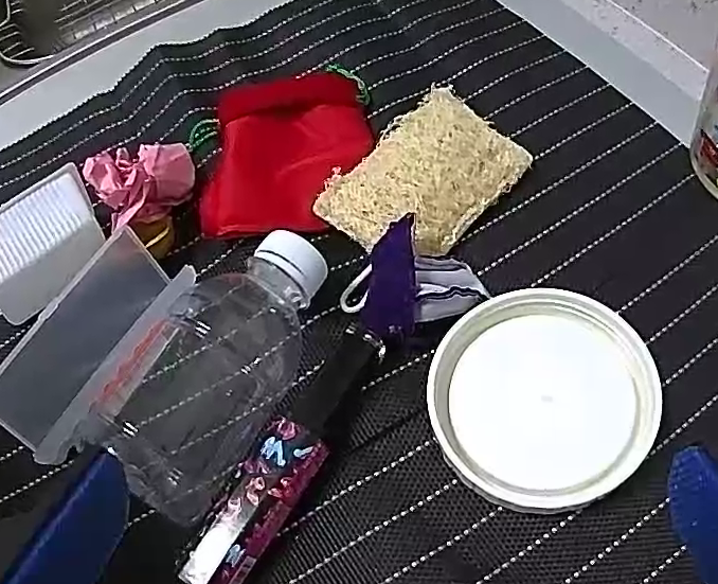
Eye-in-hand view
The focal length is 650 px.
| camera-to-white lid at (549, 399) distance (metres) | 0.257 |
| camera-to-pixel (192, 306) distance (metres) | 0.257 |
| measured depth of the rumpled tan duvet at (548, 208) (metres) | not found |
| red pouch pixel | (287, 160) |
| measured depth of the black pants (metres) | not in view |
| the purple scrap range from camera (metres) | 0.269 |
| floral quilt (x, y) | floral quilt not visible |
